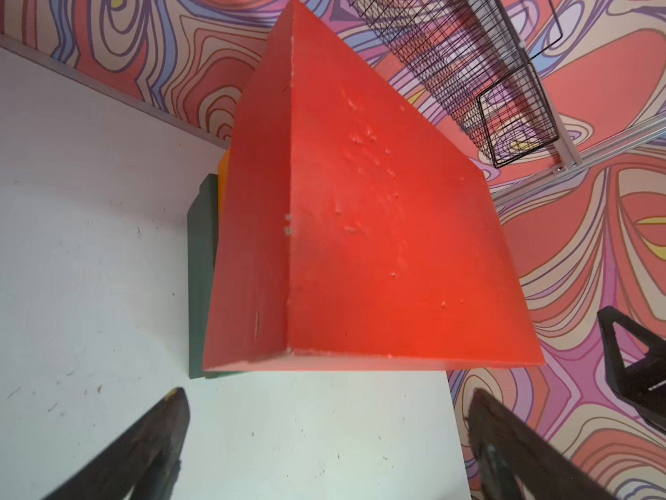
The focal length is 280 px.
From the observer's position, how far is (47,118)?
1.226 feet

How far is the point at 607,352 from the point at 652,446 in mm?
456

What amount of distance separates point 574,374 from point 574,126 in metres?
0.520

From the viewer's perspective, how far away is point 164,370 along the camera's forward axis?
0.373 metres

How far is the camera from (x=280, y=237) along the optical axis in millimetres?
138

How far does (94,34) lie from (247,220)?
0.465m

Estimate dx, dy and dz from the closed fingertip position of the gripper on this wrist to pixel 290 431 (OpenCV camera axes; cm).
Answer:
(-6.8, 23.0, 36.6)

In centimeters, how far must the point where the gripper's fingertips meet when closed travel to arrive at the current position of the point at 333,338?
3.6

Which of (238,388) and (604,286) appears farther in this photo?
(604,286)

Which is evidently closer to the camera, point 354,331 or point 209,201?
point 354,331

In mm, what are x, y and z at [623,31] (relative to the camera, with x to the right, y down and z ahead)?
(481, -340, 476)

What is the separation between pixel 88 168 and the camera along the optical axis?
0.387 m

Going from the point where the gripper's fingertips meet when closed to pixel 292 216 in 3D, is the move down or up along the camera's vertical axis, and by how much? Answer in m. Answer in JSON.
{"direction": "up", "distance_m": 0.065}

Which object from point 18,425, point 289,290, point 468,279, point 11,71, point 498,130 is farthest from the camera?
point 498,130

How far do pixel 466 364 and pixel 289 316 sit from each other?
17.7 cm

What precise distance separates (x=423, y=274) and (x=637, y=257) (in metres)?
0.714

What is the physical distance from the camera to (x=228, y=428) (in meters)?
0.403

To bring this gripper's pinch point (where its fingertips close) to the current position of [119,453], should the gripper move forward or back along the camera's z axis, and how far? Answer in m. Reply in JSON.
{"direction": "back", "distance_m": 0.030}

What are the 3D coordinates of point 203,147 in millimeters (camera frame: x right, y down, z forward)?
(-249, -185, 525)

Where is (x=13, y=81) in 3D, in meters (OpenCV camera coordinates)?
(-0.435, -0.214, 0.361)

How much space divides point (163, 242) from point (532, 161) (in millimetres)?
856

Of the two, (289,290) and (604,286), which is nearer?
(289,290)

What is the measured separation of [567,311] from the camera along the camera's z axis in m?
0.683

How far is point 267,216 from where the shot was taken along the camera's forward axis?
0.155 meters

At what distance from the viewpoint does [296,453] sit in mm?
457

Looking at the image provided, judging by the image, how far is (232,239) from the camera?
0.633 feet

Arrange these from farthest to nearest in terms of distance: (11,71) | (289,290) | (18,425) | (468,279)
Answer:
(11,71) → (18,425) → (468,279) → (289,290)
